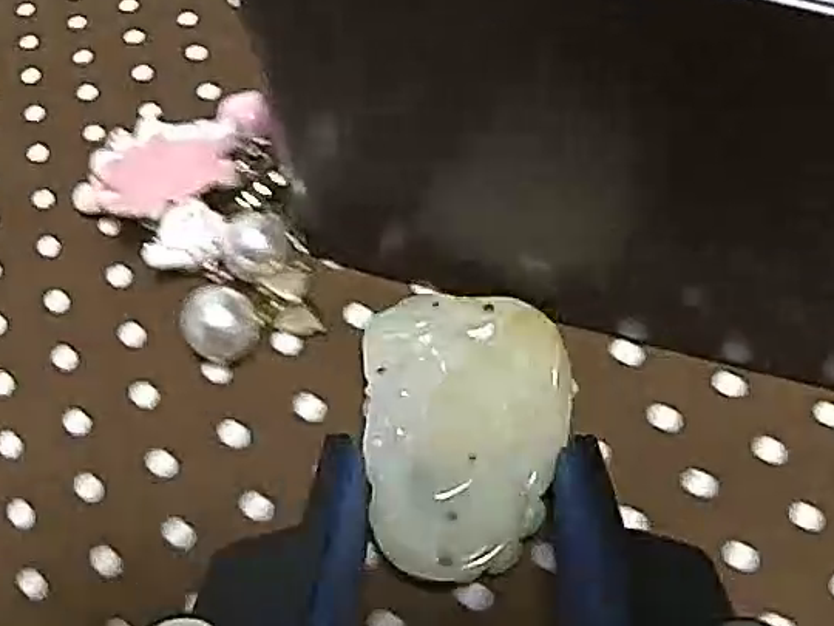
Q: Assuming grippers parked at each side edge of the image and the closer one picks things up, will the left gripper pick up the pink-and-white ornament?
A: yes
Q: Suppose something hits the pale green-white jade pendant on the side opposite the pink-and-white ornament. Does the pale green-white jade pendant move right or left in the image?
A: left
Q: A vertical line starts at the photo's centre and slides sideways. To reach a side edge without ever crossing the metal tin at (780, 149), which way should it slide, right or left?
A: left
